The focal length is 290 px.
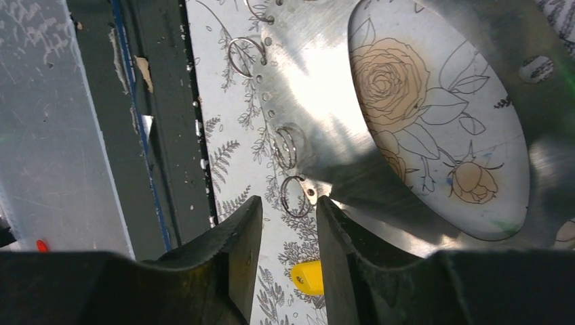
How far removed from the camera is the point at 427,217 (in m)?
0.136

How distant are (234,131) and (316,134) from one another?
56 millimetres

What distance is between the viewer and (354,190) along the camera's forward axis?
15.2 cm

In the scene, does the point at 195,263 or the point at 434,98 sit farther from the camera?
the point at 434,98

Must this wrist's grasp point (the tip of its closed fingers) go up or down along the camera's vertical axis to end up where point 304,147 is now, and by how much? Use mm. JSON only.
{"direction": "up", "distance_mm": 28}

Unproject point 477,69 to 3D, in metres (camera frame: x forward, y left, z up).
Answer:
(0.110, -0.071, 0.037)

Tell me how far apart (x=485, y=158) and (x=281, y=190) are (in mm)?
105

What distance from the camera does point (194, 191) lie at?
21.9 cm

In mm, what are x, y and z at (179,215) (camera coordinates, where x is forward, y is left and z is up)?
(239, 91, -41)

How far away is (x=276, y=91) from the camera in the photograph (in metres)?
0.157

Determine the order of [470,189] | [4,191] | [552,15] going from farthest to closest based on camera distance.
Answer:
1. [4,191]
2. [470,189]
3. [552,15]

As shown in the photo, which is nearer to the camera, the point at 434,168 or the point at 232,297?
the point at 232,297

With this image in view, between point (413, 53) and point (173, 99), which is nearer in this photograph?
point (413, 53)

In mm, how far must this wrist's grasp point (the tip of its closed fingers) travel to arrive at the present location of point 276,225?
45

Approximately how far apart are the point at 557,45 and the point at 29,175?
520 millimetres

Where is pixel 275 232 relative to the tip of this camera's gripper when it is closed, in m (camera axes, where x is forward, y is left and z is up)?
(0.042, 0.009, -0.025)

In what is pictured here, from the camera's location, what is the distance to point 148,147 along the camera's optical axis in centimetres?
22.7

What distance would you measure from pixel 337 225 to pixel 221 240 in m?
0.039

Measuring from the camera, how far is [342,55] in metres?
0.134

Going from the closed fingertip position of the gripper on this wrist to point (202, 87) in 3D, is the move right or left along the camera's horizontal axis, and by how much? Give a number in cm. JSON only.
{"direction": "left", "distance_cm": 5.4}

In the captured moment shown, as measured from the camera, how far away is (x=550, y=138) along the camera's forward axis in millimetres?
105

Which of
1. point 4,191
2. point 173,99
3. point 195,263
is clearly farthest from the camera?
point 4,191

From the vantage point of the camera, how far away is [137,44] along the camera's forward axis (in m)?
0.201

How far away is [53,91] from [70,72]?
45 mm

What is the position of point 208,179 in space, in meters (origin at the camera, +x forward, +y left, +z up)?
(0.209, 0.058, -0.009)

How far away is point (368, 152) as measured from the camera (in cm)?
14.2

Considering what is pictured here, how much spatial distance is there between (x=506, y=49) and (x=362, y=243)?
88 millimetres
